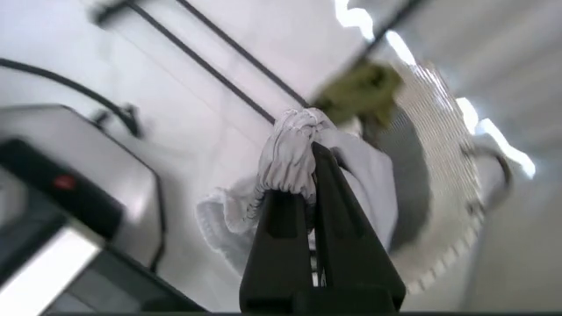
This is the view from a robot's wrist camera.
Q1. Give the 3D distance separating the point at [507, 67] and the point at [162, 91]. Use millimetres. Use a full sentence.
A1. The point at [162, 91] lies at a distance from the point at [507, 67] of about 1264 millimetres.

Q2. How much more depth does the point at [183, 14] have than the point at [428, 140] (millimetres)? Use a full sentence.
A2. The camera's distance to the point at [183, 14] is greater than its distance to the point at [428, 140] by 257 millimetres.

Q3. I'm trying to figure out if the point at [471, 223] or the point at [502, 72] is closer to the camera. Which? Use a full sentence.
A3. Out of the point at [471, 223] and the point at [502, 72], closest to the camera is the point at [471, 223].

Q4. Report the depth value at the point at [507, 67]. Use millimetres. Use a full sentence.
A4. The point at [507, 67] is at a depth of 1058 millimetres.

Q5. From where this photo was taken, how far away is the point at [162, 91] (millimetres)? Use a full sentence.
A5. The camera is separated from the point at [162, 91] by 919 millimetres.

Q6. distance camera the point at [139, 48]
Use millimetres. Use a full sentence.
A6. The point at [139, 48] appears at a camera distance of 935 millimetres.

Q7. Please determine how far apart the point at [183, 14] and the point at [428, 140] are. Use millimetres. Use a full sentence.
A7. In the real scene, the point at [183, 14] and the point at [428, 140] are separated by 925 millimetres, point to point.

